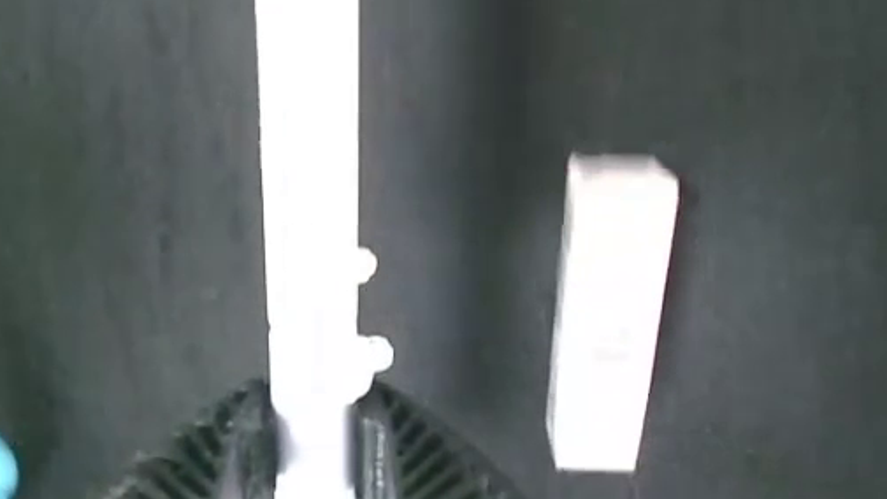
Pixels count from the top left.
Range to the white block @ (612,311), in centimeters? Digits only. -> 14.7
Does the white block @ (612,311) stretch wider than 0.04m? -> no
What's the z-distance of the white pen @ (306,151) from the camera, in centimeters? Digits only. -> 10.9
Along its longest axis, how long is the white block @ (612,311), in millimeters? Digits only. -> 62
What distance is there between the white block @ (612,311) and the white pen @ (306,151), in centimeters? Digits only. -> 7.0
